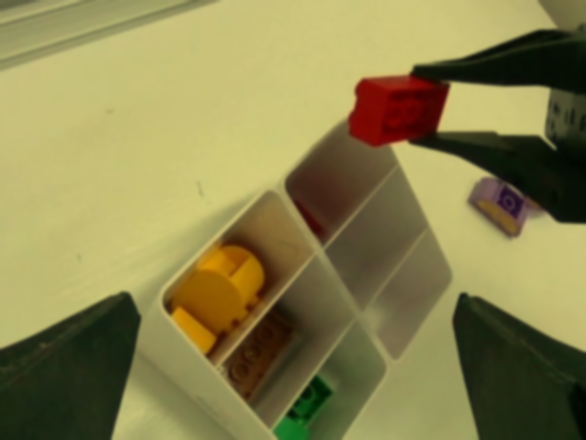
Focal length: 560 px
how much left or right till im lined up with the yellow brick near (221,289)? The lateral shift required before the jaws line up with the yellow brick near (221,289) is 5.3 centimetres left.
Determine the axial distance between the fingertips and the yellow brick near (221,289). Along the gripper's pointing direction, the yellow brick near (221,289) lies ahead of the fingertips by 11.8 centimetres.
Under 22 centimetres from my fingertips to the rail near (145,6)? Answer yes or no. No
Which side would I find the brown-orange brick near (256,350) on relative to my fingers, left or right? To reach the brown-orange brick near (256,350), the hand has to go left.
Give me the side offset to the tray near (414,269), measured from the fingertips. In the left-right direction, the tray near (414,269) is displaced from the claw by 8.4 centimetres right.
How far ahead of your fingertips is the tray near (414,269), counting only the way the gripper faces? The fingertips would come level with the tray near (414,269) after a forward move of 18.1 centimetres.
